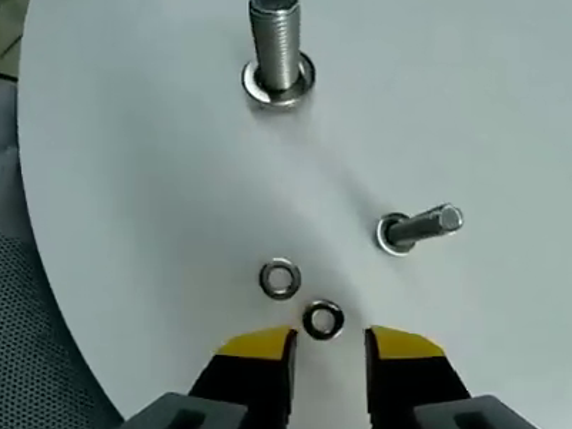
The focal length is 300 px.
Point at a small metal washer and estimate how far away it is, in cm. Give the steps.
Position in the image: (277, 264)
Edge pixels: (258, 279), (300, 279)
Size in the image = 300 − 258 = 42 px
Physical size ≈ 1.9 cm
Distance from the camera = focal length × physical size / size in the image = 300 × 1.9 / 42 = 13.6 cm
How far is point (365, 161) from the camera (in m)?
0.152
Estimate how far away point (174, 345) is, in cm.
12.8
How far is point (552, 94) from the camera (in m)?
0.174
